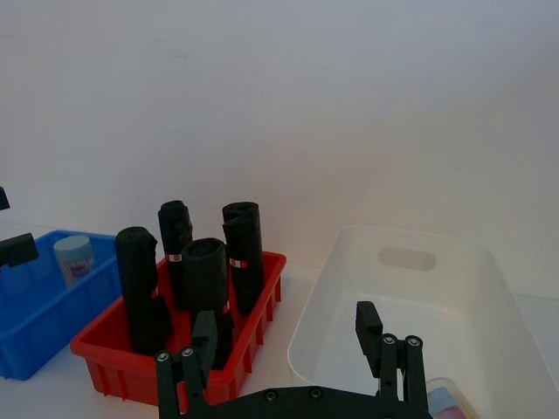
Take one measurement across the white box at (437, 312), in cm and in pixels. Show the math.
Real size ~ 17.9 cm
Opposite edges: (425, 374), (452, 238)
Apparent size = sqrt((452 - 425)**2 + (374 - 238)**2) = 139 px
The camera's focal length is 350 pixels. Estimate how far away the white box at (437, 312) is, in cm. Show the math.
Depth = focal length * real size / apparent size = 350 * 17.9 / 139 = 45.1 cm
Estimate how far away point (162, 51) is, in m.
0.551
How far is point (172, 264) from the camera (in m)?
0.472
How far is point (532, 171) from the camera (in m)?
0.464
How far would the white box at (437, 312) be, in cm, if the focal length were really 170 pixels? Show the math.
Depth = focal length * real size / apparent size = 170 * 17.9 / 139 = 21.9 cm
